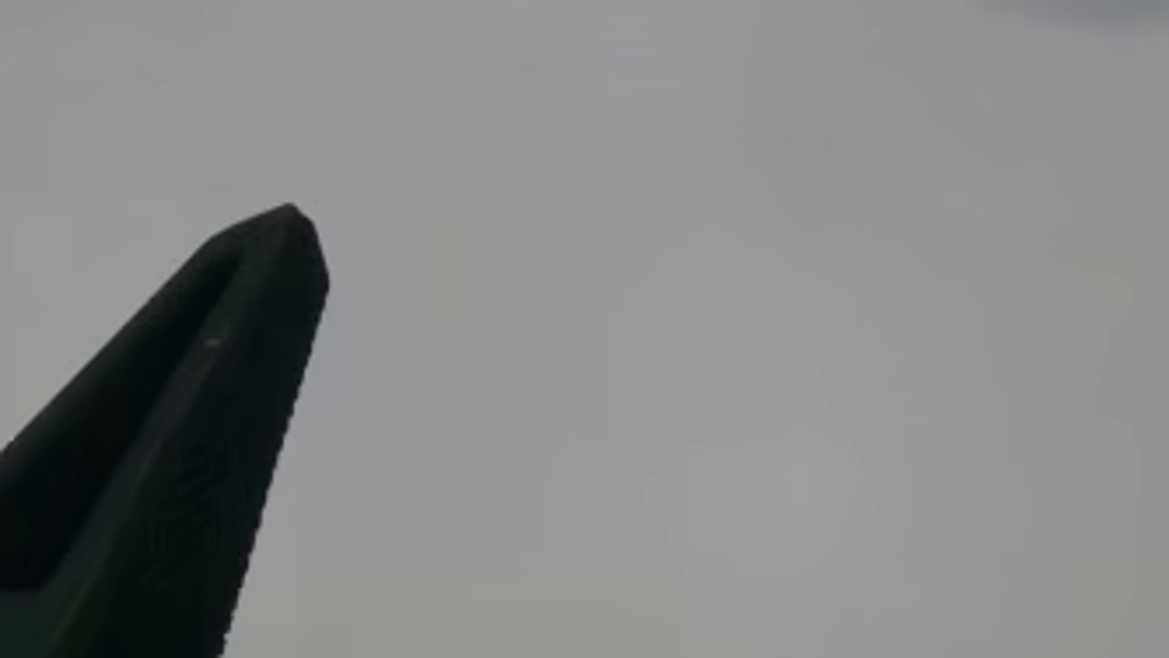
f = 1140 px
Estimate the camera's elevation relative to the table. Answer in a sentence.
The camera is at 0.218 metres.
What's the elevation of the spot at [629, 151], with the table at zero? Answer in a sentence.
Its height is 0.000 metres.
